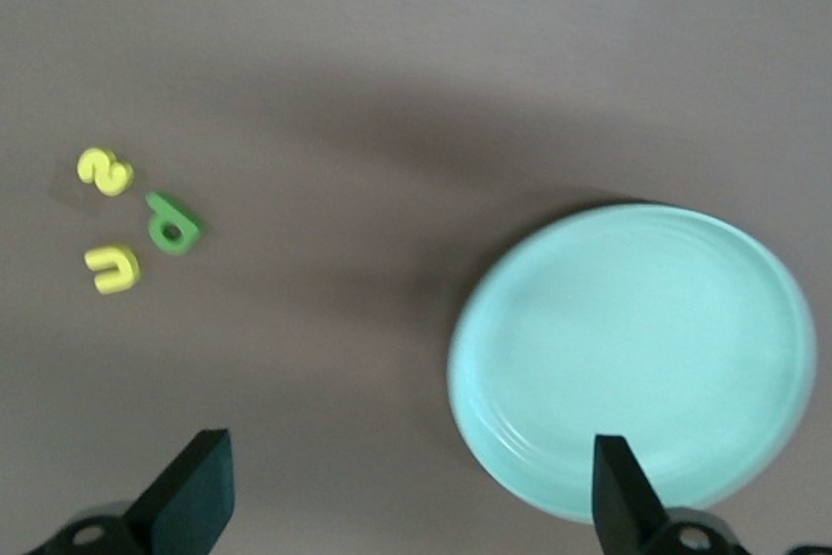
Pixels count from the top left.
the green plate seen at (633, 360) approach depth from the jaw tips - 19.1 centimetres.
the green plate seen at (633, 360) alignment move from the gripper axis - 11.5 centimetres right / 4.2 centimetres down.
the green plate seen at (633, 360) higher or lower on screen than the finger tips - Higher.
